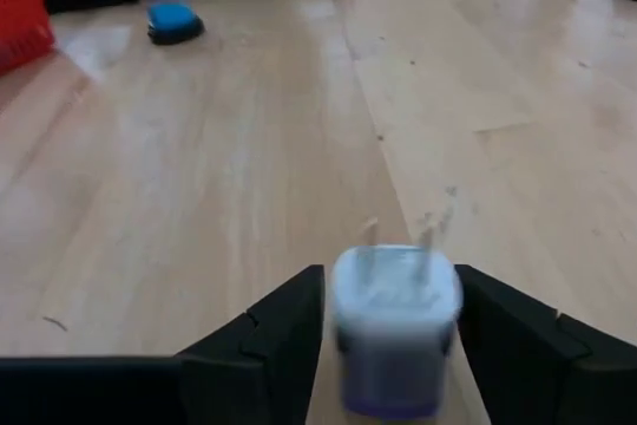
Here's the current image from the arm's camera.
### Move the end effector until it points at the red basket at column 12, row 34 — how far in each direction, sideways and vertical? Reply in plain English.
Move the gripper 27 cm left and 8 cm up.

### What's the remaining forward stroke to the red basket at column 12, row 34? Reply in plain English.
22 cm forward.

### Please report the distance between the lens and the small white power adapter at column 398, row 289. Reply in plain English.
The small white power adapter at column 398, row 289 sits about 9 cm away.

